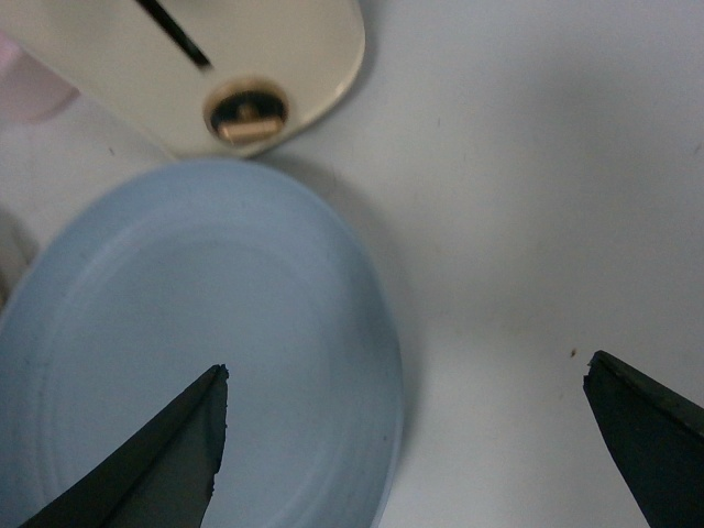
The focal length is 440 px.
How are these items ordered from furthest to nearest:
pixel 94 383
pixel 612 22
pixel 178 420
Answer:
pixel 94 383
pixel 612 22
pixel 178 420

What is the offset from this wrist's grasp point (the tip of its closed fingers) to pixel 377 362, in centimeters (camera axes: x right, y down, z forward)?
(0.3, 1.7, 8.5)

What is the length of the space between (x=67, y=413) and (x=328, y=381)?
0.523 feet

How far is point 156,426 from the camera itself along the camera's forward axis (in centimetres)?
7.8

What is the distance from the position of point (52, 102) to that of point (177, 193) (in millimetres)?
145

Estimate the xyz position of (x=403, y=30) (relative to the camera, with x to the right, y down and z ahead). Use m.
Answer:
(0.029, -0.139, 0.252)

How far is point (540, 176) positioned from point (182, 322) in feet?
0.644

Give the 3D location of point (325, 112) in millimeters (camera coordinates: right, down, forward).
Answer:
(-15, -83, 232)

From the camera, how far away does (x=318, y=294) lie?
0.211m

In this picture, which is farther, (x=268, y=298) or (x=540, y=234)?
(x=268, y=298)

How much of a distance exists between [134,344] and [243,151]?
12.2 centimetres

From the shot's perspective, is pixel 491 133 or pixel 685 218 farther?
pixel 491 133

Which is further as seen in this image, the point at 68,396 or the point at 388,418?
the point at 68,396

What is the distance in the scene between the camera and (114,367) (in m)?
0.242

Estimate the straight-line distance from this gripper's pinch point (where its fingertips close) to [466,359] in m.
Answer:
0.103

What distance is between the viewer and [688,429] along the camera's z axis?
0.239ft

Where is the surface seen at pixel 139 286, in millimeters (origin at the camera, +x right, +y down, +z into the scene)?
(-122, 10, 249)

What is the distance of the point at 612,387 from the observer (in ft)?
0.296

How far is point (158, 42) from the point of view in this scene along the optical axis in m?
0.167

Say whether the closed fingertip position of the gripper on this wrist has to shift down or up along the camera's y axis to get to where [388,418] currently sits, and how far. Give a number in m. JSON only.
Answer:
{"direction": "down", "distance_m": 0.037}

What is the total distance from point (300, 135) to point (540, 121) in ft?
0.419

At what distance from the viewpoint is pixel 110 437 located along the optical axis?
0.233 m

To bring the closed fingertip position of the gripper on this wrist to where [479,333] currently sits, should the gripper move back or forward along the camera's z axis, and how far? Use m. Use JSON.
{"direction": "forward", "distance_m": 0.094}

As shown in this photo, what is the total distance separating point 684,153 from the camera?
7.50 inches

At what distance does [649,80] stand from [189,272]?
0.249 metres

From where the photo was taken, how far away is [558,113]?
0.212 m

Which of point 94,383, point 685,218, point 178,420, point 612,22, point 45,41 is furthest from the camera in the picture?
point 94,383
